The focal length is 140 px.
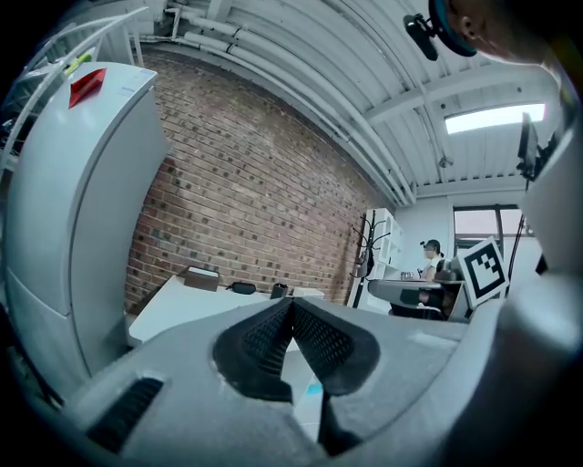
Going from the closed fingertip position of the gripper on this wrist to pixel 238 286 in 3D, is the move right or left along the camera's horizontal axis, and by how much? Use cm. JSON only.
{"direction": "left", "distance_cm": 35.8}

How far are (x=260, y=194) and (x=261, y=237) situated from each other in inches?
12.91

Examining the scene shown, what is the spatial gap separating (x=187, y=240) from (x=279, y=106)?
4.720ft

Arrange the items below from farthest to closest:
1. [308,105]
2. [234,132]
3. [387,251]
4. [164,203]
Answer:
[387,251], [308,105], [234,132], [164,203]

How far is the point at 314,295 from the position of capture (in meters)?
1.078

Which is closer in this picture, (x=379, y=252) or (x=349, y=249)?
(x=379, y=252)

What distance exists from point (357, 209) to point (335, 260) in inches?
29.84

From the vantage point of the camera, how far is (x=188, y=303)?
507 mm

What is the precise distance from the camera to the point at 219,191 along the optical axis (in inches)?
33.75

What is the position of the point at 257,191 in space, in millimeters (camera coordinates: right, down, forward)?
(-256, -292, 1002)

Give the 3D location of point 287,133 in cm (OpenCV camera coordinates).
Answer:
(-3.6, -91.0, 113.4)

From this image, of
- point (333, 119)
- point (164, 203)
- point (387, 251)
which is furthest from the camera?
point (387, 251)

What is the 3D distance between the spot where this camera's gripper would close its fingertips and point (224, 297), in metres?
0.794

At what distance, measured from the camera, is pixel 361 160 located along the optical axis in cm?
171.8

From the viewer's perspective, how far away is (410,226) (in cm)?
211.4

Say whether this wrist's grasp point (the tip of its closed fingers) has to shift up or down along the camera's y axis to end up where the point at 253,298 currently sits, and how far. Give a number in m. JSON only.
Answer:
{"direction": "down", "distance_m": 0.401}

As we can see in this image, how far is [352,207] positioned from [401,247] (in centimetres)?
129.9

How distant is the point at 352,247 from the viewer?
1.641 metres

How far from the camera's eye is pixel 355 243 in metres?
1.684

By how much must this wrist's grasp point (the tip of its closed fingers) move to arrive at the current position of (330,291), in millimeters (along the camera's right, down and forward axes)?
(431, 633, 1332)

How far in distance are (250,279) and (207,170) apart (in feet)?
2.755

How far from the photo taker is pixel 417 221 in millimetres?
2034

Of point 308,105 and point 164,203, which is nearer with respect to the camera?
point 164,203

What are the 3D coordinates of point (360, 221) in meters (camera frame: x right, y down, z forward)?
(0.932, -0.127, 1.739)

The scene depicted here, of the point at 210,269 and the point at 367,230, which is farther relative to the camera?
the point at 367,230

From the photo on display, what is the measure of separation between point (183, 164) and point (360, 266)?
1.671 m

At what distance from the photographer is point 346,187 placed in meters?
1.585
